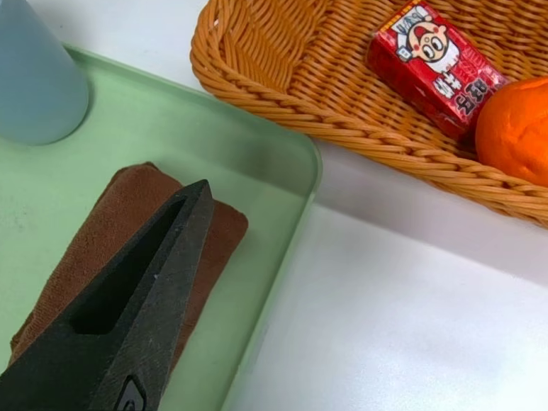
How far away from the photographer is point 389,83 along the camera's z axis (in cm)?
31.5

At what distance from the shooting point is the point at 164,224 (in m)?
0.103

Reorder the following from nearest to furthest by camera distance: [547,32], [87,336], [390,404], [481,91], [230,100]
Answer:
1. [87,336]
2. [230,100]
3. [390,404]
4. [481,91]
5. [547,32]

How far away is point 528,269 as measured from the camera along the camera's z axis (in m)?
0.287

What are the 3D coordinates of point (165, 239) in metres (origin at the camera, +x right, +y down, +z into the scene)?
(-0.021, 0.007, 0.098)

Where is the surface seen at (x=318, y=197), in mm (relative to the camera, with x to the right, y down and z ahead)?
(31, -5, 315)

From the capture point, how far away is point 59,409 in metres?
0.062

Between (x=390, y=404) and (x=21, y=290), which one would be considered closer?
(x=390, y=404)

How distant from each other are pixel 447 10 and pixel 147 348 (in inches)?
13.35

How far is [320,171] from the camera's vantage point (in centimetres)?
30.5

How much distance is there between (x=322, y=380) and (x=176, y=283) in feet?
0.671

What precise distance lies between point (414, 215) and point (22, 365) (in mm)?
269

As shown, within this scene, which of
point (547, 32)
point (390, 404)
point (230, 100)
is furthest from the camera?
point (547, 32)

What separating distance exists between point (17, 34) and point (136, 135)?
3.72 inches

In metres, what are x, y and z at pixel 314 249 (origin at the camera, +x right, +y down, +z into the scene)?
(0.027, 0.029, 0.303)

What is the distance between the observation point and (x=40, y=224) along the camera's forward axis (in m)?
0.320

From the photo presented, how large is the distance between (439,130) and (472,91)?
0.035 m

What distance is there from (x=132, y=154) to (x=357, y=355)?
0.659 feet

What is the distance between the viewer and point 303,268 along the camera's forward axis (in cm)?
29.9

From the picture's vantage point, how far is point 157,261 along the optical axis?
9.1 cm

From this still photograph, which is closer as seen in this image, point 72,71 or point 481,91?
point 481,91

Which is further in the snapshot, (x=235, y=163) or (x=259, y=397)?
(x=235, y=163)

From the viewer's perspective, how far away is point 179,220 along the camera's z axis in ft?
0.340
